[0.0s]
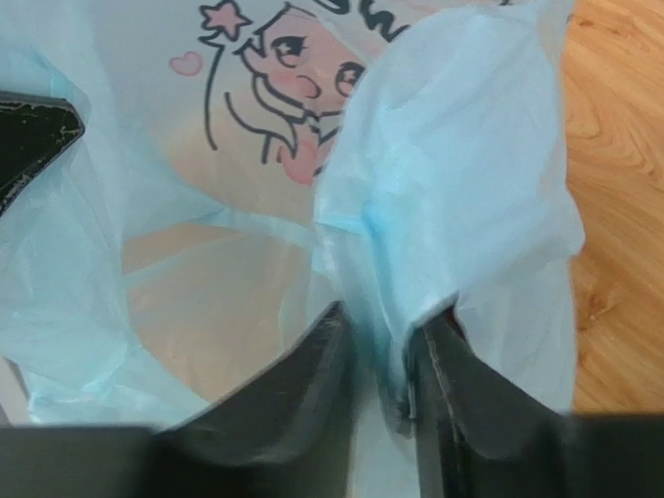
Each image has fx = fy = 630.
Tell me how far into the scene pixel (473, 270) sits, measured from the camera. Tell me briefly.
In camera coordinates, pixel (473, 270) has a depth of 5.1 inches.
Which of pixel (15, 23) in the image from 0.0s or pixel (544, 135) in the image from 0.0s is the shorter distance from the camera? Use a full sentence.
Of pixel (15, 23) in the image from 0.0s and pixel (544, 135) in the image from 0.0s, the one in front from the camera's view is pixel (544, 135) in the image from 0.0s.
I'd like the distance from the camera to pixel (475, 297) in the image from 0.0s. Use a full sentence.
Along the camera's viewing axis, pixel (475, 297) in the image from 0.0s is 5.3 inches out.
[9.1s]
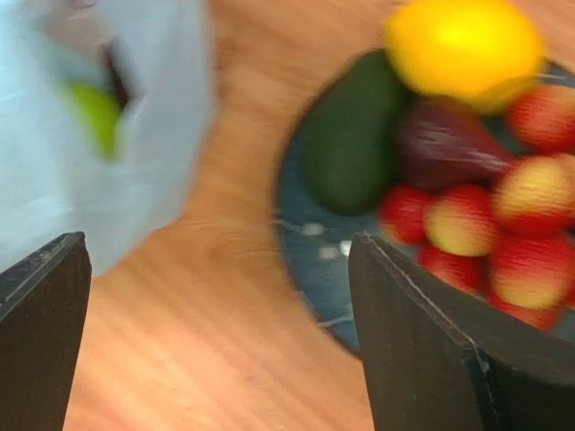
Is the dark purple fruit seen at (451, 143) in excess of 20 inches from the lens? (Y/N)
N.
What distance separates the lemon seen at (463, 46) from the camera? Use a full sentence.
Looking through the camera, the lemon seen at (463, 46) is about 13.4 inches away.
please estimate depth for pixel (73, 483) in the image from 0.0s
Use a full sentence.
Relative to the camera, pixel (73, 483) in the image from 0.0s sits at a depth of 1.3 inches.
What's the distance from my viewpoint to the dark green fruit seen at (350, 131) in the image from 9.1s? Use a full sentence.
The dark green fruit seen at (350, 131) in the image from 9.1s is at a depth of 13.9 inches.
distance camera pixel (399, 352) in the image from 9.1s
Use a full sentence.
The distance from the camera to pixel (399, 352) in the image from 9.1s comes out to 4.4 inches.
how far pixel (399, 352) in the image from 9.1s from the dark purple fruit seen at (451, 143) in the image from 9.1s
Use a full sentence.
The Euclidean distance from pixel (399, 352) in the image from 9.1s to the dark purple fruit seen at (451, 143) in the image from 9.1s measures 9.0 inches.
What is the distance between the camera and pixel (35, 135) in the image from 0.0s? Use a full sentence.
The distance between the lens and pixel (35, 135) in the image from 0.0s is 7.5 inches.
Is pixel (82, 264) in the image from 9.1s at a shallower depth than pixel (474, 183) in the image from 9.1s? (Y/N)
Y.
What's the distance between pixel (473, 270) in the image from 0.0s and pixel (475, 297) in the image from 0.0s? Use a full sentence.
The distance separating pixel (473, 270) in the image from 0.0s and pixel (475, 297) in the image from 0.0s is roughly 0.3 inches.
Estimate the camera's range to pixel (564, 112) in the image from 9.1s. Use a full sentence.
The estimated depth of pixel (564, 112) in the image from 9.1s from the camera is 13.0 inches.
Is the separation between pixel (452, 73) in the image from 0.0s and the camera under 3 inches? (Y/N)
N.
